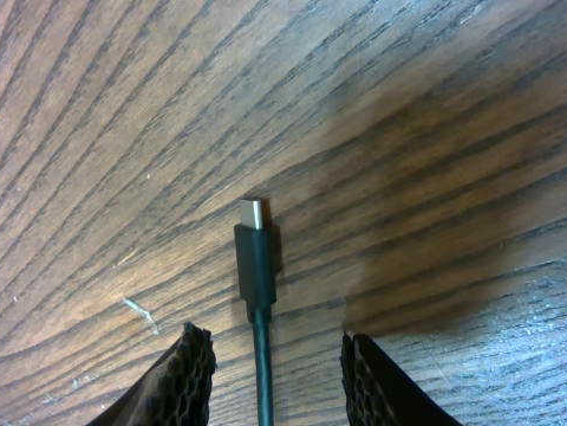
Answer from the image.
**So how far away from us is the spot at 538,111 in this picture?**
~0.075 metres

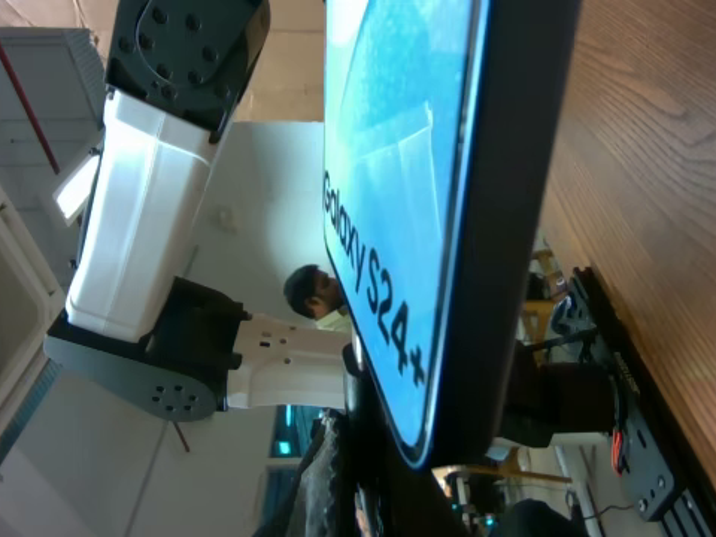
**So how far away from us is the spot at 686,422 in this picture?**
~0.354 metres

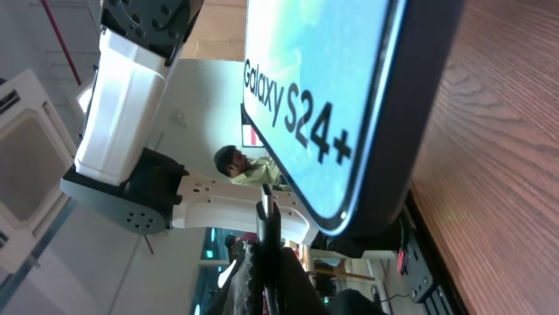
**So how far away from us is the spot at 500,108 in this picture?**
~0.281 metres

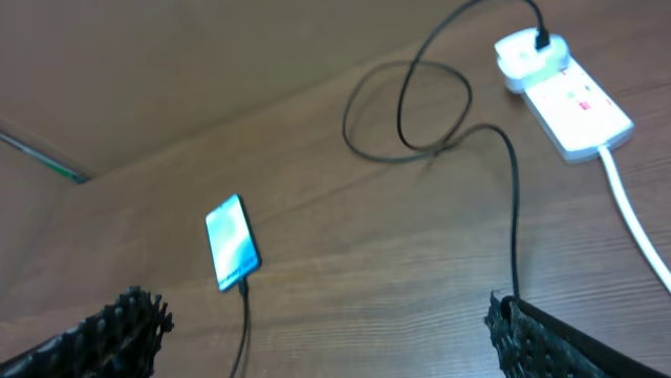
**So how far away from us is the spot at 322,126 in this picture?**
~0.591 metres

